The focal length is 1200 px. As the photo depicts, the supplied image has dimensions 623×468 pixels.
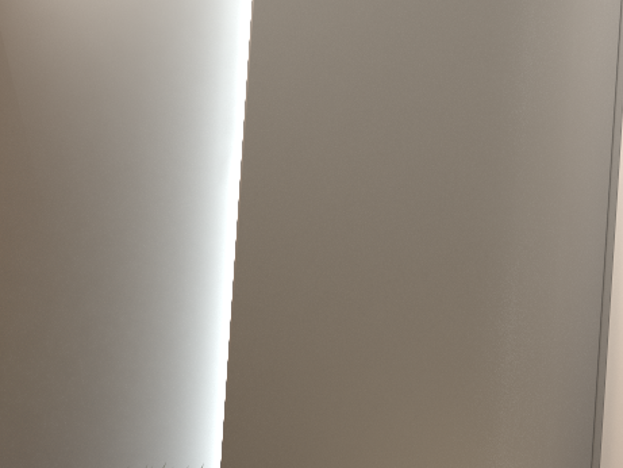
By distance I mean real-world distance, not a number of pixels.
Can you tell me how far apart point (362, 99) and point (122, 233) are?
563 mm

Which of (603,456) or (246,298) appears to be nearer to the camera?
(246,298)

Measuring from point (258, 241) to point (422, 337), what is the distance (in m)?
0.39

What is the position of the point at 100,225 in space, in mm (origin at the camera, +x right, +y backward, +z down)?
(-427, -2484, -20)

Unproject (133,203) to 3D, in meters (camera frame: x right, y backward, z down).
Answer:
(-0.36, -2.48, -0.06)

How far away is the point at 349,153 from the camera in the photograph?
238 cm

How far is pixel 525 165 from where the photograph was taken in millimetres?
2453

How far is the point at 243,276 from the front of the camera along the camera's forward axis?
7.76 ft

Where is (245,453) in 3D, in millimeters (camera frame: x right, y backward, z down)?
(-126, -2398, 425)

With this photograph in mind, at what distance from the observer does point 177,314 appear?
250 centimetres

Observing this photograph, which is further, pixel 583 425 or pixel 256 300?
pixel 583 425

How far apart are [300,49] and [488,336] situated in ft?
2.30

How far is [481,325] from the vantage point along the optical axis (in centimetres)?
247

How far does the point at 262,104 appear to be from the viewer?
7.67 feet

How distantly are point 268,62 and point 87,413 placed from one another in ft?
2.64

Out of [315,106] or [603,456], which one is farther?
[603,456]

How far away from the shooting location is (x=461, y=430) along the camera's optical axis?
2480 millimetres

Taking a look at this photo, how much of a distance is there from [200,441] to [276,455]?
194mm

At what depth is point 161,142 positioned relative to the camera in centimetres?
247

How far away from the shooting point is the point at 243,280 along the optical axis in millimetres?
2364

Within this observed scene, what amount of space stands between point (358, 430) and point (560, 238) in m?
0.57
